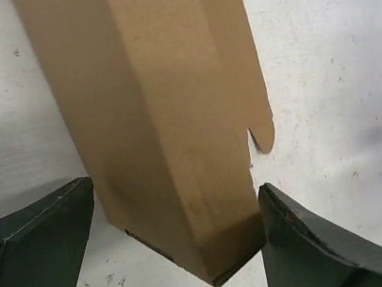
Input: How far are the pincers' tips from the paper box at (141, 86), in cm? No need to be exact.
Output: 6 cm
